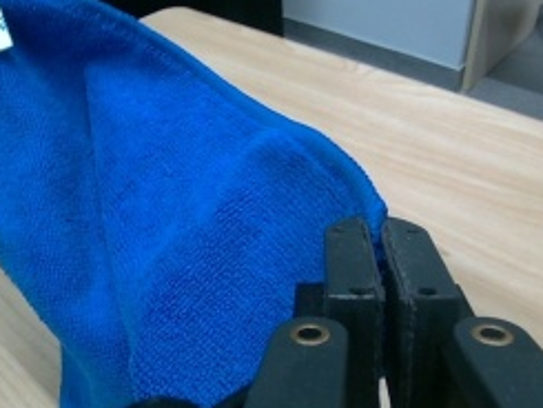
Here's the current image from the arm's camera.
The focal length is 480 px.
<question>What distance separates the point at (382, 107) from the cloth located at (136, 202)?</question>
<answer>306 millimeters.</answer>
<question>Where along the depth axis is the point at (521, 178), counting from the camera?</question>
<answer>344 millimeters.</answer>
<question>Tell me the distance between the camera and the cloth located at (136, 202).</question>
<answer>181 millimeters.</answer>
